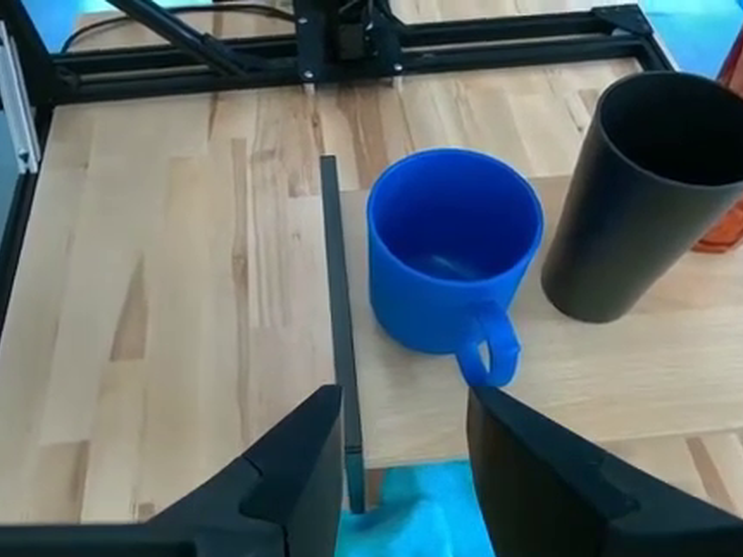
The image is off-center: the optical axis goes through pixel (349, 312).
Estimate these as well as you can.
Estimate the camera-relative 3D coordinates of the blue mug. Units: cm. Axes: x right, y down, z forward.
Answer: 5.4, -6.0, 32.0
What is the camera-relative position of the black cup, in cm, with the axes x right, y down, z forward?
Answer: 16.3, -8.7, 28.2
